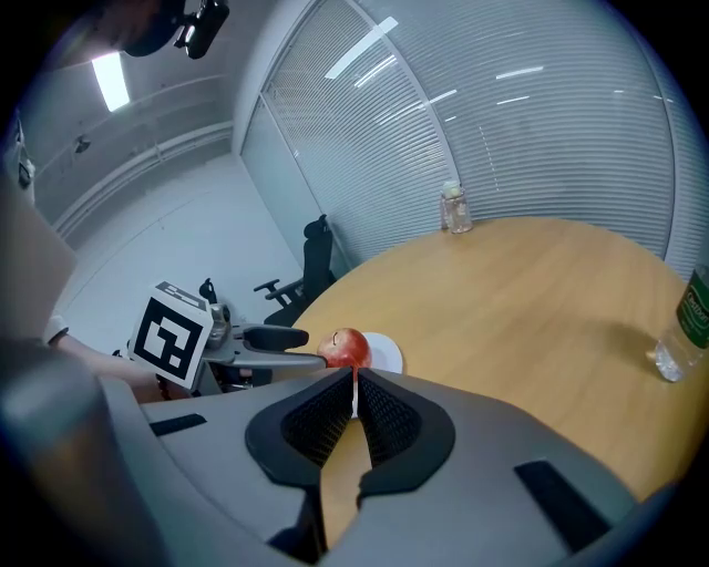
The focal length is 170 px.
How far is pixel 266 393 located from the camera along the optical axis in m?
0.065

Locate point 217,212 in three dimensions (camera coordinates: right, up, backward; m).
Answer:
(-1.808, 0.947, -1.713)

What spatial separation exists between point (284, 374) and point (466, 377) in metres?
0.206

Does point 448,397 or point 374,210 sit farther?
point 374,210

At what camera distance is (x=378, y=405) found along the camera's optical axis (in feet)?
0.251

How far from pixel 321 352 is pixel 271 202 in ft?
7.235

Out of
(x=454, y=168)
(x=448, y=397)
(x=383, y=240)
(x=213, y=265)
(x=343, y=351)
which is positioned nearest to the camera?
(x=448, y=397)

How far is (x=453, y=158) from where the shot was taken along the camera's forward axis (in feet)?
1.904

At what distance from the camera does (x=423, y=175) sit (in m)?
0.725

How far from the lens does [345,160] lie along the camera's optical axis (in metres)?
0.937

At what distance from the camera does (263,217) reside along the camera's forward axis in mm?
2025

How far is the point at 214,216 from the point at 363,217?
2018mm

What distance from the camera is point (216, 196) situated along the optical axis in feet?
5.477

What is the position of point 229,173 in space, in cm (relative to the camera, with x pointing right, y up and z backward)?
(-171.7, 151.2, -170.1)

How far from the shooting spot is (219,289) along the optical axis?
185.1 cm

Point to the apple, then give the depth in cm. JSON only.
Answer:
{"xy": [348, 348], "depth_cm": 20.7}

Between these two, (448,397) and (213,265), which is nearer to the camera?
(448,397)

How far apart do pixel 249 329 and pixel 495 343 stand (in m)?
0.328
